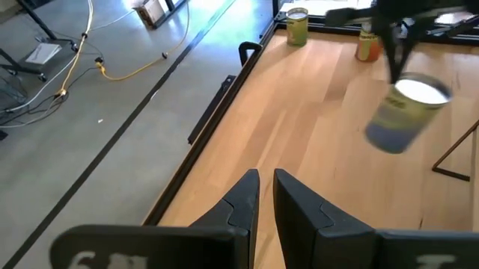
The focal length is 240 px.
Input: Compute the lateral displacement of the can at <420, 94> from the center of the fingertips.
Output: Right by 0.215 m.
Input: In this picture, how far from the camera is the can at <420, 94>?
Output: Around 0.303 m.
